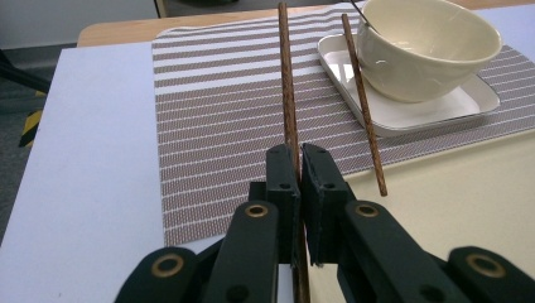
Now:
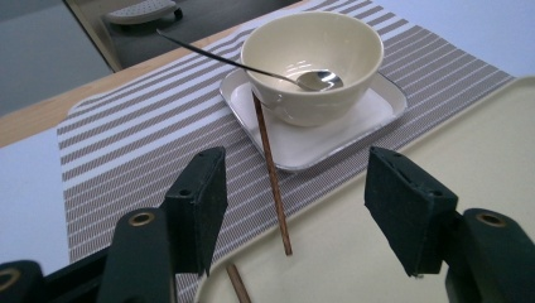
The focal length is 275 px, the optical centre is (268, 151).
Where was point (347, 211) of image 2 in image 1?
[430, 179]
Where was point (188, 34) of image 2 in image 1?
hidden
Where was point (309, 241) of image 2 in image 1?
[395, 195]
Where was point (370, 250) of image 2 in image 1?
[453, 217]
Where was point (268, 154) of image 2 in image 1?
[366, 109]
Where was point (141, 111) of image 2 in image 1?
[234, 49]
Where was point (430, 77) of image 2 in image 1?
[517, 92]
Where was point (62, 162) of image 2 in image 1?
[155, 71]
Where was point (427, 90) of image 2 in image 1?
[513, 101]
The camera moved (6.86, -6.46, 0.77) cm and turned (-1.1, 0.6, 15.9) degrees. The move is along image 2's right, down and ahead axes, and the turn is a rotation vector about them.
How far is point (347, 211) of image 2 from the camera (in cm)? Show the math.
In image 1: (430, 179)
Lens distortion: small
With the camera's turn undone = (430, 179) rotated by (1.1, -0.6, -15.9) degrees = (427, 129)
Disparity in y = 129 − 211 = -82 px
Pixels from centre = 129 − 151 = -22 px
Depth = (focal length × move down − pixels from centre × move ahead) / disparity = (275 × (-6.46) − (-22) × 0.77) / (-82) = (-1776.5 − (-16.94)) / (-82) = -1759.56 / (-82) = 21.5 cm
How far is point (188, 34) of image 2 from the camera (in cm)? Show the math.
In image 1: hidden, so can't triangulate
Depth ≈ 154.1 cm
